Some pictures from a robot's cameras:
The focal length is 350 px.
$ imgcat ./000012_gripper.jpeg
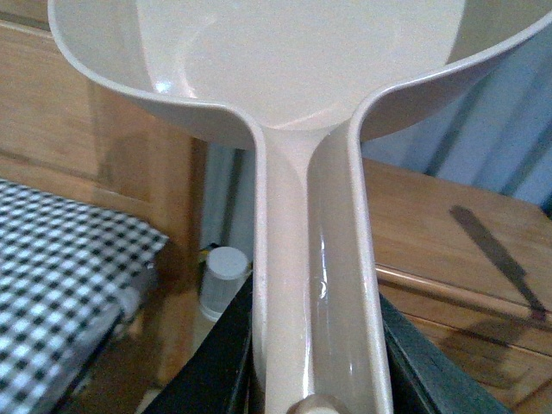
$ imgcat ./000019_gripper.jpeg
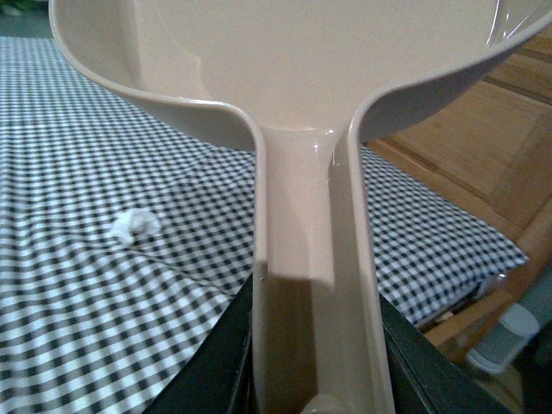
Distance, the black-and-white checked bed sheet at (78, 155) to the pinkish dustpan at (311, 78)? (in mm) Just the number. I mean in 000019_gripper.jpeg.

586

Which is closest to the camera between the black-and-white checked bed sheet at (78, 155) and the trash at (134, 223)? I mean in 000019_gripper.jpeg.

trash

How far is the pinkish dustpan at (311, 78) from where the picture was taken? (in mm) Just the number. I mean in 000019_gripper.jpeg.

176

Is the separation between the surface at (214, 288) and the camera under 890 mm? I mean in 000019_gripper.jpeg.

yes

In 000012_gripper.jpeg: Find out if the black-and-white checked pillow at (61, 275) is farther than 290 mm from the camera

yes

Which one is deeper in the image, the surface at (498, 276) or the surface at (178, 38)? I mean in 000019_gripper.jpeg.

surface at (498, 276)

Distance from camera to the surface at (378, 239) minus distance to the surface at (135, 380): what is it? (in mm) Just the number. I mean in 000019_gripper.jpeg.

262

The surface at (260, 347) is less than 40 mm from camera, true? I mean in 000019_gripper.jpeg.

no

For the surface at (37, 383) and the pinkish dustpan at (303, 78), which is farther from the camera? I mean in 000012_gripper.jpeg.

surface at (37, 383)

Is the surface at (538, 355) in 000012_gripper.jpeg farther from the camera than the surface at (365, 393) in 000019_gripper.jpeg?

yes

